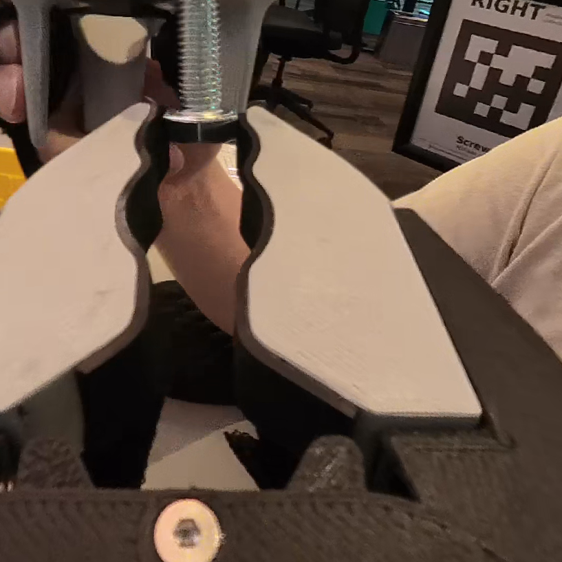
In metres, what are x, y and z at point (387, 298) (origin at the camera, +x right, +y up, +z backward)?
(0.014, -0.001, -0.083)

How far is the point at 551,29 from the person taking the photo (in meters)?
0.742

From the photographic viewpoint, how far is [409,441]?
0.070m

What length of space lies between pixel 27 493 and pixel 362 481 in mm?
34

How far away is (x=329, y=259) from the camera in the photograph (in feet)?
0.287

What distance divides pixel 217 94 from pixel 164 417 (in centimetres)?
35.7

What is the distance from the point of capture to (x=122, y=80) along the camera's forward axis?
7.26 inches

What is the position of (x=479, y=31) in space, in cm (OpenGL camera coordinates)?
(28.6, 36.5, -78.6)

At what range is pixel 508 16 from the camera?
0.757 metres

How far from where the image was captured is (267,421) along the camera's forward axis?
0.265ft

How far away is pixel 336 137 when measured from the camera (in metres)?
2.804

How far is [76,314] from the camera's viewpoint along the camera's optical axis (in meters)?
0.076

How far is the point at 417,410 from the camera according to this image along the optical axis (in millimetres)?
72

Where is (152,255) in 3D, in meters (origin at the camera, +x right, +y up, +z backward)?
(-0.137, 0.030, -0.575)
